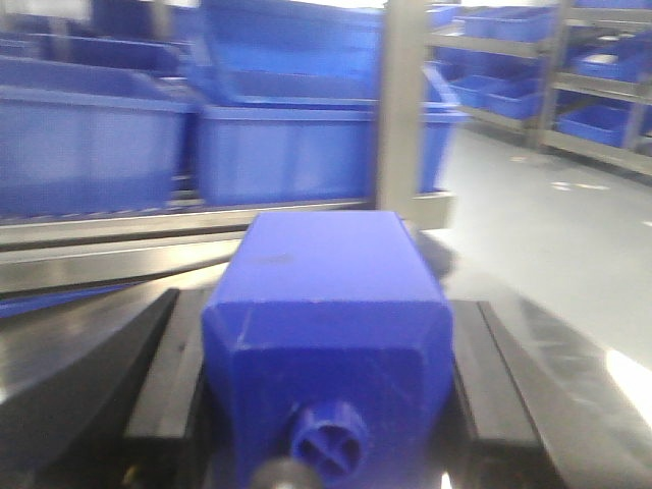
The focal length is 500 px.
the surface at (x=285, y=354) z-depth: 3.1 inches
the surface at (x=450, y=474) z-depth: 3.3 inches
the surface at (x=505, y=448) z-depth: 2.8 inches
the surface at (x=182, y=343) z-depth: 3.6 inches
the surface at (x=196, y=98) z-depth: 30.4 inches
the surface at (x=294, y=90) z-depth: 40.7 inches
